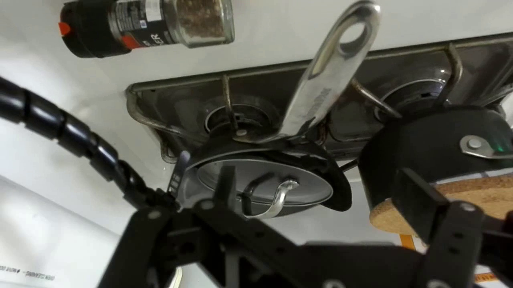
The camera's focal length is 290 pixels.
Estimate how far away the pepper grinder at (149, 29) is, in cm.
20.4
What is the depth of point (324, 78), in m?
0.155
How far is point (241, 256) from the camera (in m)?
0.091
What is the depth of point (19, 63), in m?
0.263
